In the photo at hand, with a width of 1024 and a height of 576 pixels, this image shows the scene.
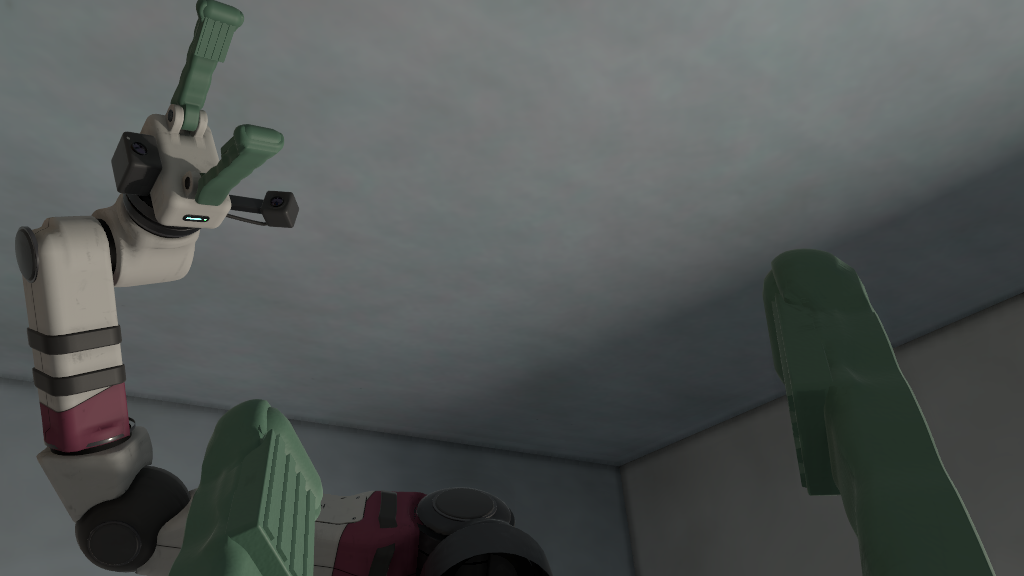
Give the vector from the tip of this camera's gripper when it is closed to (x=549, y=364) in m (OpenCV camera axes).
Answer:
(0.097, 0.184, 1.530)

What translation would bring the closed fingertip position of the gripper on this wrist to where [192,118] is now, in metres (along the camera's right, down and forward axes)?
(-0.248, -0.151, 0.343)

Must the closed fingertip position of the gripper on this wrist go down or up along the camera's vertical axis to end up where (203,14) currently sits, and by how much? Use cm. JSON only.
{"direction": "up", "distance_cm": 21.1}

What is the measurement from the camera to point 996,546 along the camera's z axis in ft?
4.595

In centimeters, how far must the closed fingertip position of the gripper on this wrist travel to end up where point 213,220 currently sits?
42.6

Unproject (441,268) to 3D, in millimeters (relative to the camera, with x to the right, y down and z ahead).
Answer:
(-142, -39, 1256)

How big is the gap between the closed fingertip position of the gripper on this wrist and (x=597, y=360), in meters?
1.552

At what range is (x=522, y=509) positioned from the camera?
2.164m

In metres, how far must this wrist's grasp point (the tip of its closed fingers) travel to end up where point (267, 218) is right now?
0.461

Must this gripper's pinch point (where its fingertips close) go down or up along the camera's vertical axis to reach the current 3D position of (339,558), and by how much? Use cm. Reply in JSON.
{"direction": "down", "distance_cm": 21.5}

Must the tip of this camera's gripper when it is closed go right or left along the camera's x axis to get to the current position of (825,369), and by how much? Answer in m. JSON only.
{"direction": "right", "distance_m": 0.043}

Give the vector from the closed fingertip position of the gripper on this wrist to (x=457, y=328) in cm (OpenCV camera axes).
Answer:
(-13.2, 7.5, 133.5)

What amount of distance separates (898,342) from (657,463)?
96.9cm

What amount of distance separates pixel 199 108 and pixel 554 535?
201.5cm

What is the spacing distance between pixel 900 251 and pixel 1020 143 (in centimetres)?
30.8

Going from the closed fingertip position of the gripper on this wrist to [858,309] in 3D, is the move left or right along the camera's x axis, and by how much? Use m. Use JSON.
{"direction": "right", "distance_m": 0.055}

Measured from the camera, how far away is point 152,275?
0.533 m

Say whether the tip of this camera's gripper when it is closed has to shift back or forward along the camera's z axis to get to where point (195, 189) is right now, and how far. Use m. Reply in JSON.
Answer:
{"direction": "forward", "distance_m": 0.315}

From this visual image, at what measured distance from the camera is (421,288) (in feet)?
4.311

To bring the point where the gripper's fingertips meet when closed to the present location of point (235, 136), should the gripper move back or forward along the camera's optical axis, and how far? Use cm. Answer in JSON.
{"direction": "forward", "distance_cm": 25.8}
